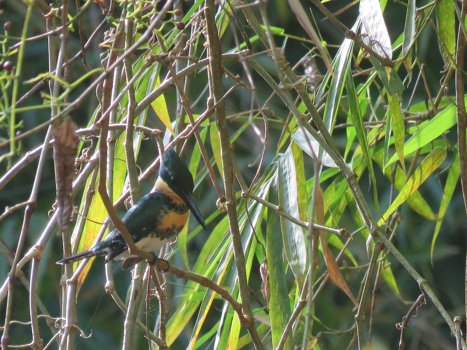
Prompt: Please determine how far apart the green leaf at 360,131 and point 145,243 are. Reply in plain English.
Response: The distance from the green leaf at 360,131 to point 145,243 is 30.2 cm.

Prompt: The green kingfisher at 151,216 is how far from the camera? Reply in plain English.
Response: Looking through the camera, the green kingfisher at 151,216 is about 89.1 cm away.

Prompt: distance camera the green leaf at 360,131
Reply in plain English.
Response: The depth of the green leaf at 360,131 is 72.6 cm.

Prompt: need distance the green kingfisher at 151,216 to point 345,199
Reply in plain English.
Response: The green kingfisher at 151,216 and point 345,199 are 22.9 cm apart.

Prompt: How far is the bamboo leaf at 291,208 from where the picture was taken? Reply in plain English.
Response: Seen from the camera, the bamboo leaf at 291,208 lies at a depth of 76.0 cm.

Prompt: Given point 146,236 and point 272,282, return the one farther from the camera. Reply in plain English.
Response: Between point 146,236 and point 272,282, the object deeper in the scene is point 146,236.

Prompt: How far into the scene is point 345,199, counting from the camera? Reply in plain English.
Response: As far as I can tell, point 345,199 is 95.0 cm from the camera.

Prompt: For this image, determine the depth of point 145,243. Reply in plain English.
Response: The distance between the lens and point 145,243 is 90.7 cm.

